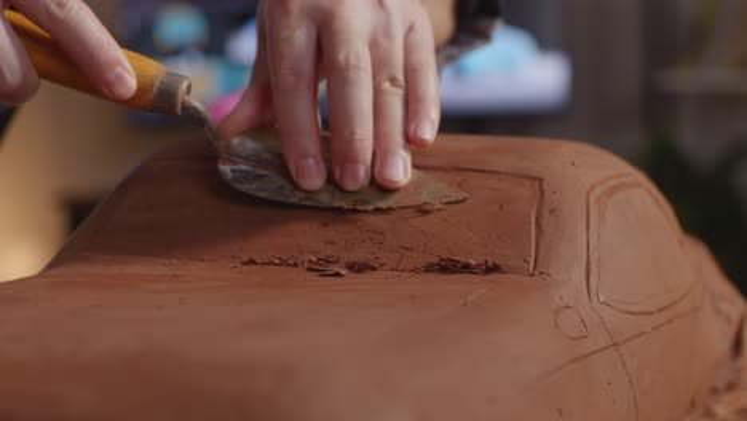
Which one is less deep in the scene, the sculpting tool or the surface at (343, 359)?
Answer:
surface at (343, 359)
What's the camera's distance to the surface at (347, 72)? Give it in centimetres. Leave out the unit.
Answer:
67.2
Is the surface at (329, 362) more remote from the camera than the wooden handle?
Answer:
no
